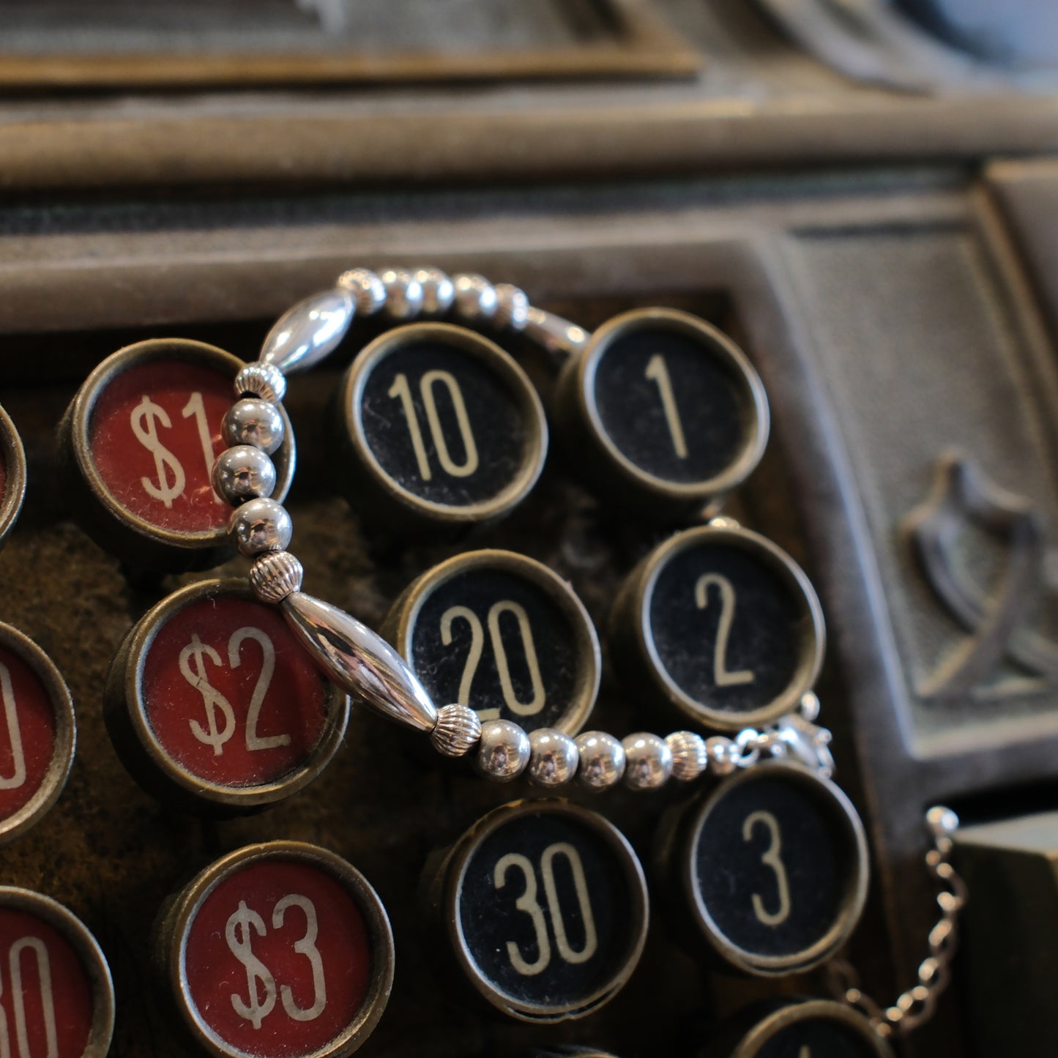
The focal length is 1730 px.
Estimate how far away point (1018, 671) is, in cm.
20.3
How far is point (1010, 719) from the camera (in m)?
0.199
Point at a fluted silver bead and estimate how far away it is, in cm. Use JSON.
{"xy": [308, 332], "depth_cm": 17.6}
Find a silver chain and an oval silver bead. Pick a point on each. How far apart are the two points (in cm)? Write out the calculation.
Silver chain: pixel (936, 943), depth ~ 18.3 cm
Oval silver bead: pixel (360, 661), depth ~ 15.9 cm
Offset in the image plane ~ 6.7 cm
Depth offset = 18.3 - 15.9 = 2.4 cm
Straight-line distance = sqrt(offset in the image plane**2 + depth offset**2) = sqrt(6.7**2 + 2.4**2) = 7.1 cm
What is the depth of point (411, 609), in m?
0.167
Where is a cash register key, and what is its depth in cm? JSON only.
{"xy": [220, 703], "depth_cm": 16.0}
